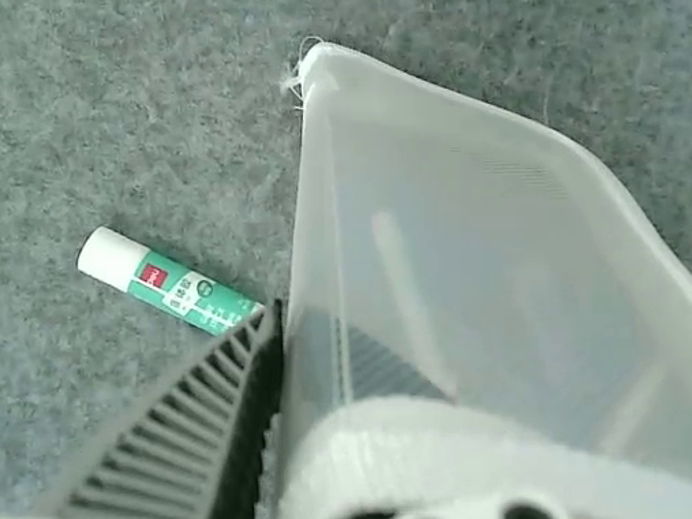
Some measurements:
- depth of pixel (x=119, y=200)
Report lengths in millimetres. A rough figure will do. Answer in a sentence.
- The camera's distance to pixel (x=119, y=200) comes out to 252 mm.
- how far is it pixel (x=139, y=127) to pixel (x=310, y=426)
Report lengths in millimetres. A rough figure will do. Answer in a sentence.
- Pixel (x=310, y=426) lies at a distance from pixel (x=139, y=127) of about 185 mm.
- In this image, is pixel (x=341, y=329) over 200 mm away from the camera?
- No.
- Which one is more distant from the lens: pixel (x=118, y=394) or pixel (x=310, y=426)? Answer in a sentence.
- Of the pair pixel (x=118, y=394) and pixel (x=310, y=426), the one farther out is pixel (x=118, y=394).
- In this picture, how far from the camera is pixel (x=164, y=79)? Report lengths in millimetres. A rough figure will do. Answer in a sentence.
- The distance from the camera to pixel (x=164, y=79) is 250 mm.
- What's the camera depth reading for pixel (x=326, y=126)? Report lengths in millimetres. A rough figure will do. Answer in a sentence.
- The range from the camera to pixel (x=326, y=126) is 243 mm.
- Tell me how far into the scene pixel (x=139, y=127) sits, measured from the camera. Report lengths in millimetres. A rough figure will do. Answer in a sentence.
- In camera coordinates, pixel (x=139, y=127) has a depth of 251 mm.
